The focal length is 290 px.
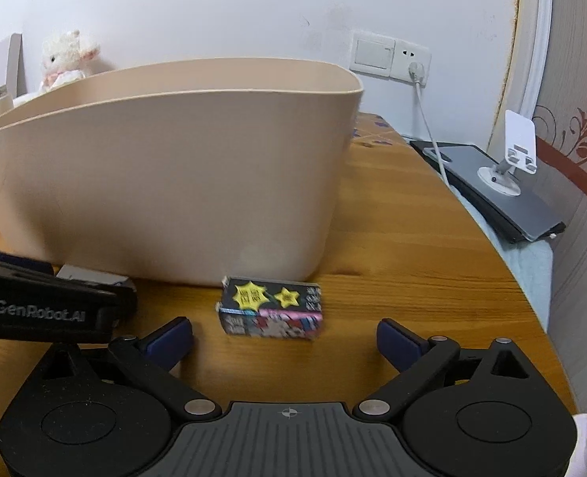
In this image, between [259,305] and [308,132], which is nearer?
[308,132]

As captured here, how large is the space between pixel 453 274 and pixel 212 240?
0.581ft

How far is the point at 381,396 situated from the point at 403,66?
2.084 feet

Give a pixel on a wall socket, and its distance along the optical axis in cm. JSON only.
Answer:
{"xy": [414, 65], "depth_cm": 50.3}

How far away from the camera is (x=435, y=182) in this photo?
1.096 feet

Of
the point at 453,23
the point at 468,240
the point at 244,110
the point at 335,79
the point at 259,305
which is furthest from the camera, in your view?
the point at 453,23

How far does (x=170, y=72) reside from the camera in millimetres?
258

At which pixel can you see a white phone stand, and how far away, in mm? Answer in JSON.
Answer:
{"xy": [517, 152], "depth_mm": 380}

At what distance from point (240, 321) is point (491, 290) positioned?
0.190 metres

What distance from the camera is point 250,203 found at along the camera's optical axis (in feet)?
0.416

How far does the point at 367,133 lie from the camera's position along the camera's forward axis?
45.5 cm

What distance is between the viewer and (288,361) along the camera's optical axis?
0.144 m

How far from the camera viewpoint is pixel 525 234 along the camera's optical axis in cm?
35.4

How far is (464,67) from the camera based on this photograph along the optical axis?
0.504 metres

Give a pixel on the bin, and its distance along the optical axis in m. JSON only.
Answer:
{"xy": [171, 192], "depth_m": 0.122}

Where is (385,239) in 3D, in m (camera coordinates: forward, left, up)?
(0.232, -0.074, 0.000)

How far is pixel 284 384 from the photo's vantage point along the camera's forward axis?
0.133 m

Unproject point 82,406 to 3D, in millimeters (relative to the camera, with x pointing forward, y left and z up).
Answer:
(45, 47, -37)

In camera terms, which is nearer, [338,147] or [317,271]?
[338,147]

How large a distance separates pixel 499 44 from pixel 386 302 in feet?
2.322
